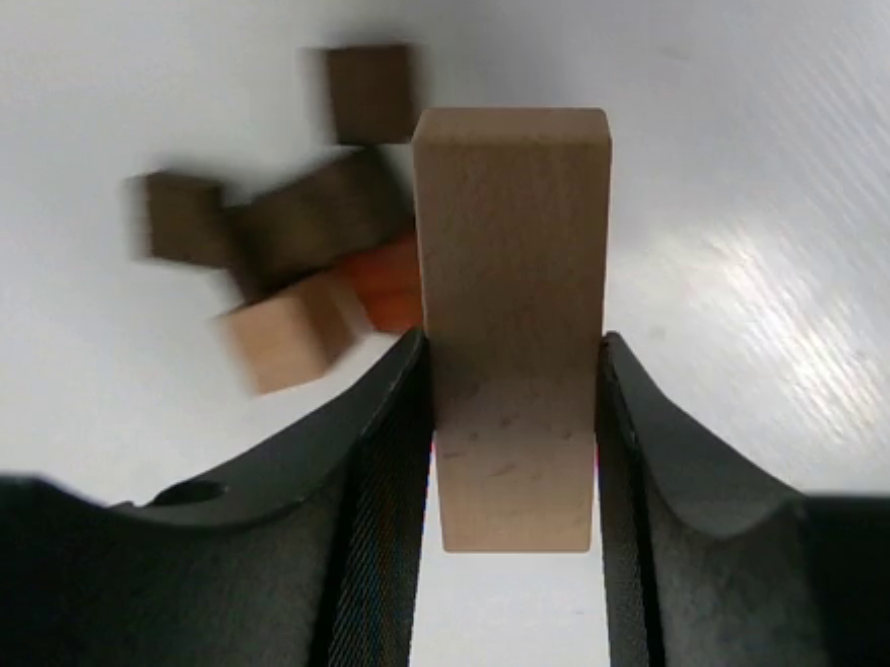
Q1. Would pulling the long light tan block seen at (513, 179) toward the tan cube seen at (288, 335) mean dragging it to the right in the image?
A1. No.

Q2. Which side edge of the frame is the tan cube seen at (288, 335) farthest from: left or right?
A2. Right.

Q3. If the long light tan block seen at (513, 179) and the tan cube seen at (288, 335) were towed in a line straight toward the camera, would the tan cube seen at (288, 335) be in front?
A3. No.

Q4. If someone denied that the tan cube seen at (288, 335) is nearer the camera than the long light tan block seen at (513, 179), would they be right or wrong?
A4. Right.

